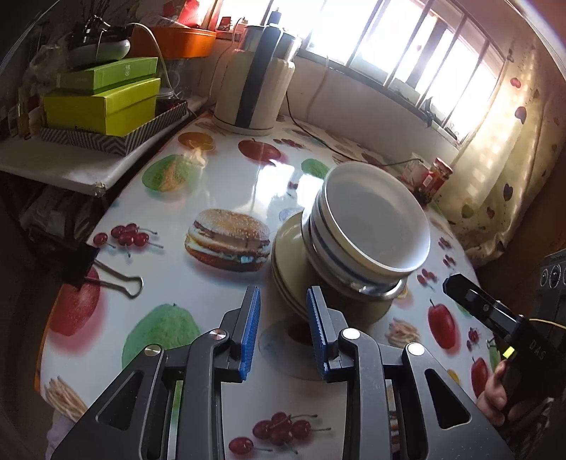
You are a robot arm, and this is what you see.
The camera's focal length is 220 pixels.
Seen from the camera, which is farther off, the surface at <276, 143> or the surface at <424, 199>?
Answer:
the surface at <424, 199>
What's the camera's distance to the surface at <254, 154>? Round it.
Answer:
around 37 cm
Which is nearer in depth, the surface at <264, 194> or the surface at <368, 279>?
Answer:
the surface at <368, 279>
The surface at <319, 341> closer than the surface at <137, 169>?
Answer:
yes
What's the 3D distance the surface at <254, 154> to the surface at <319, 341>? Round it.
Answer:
around 35 cm
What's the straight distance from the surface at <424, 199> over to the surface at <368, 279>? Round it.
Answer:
around 53 cm
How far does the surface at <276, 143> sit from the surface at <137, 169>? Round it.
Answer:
around 28 cm
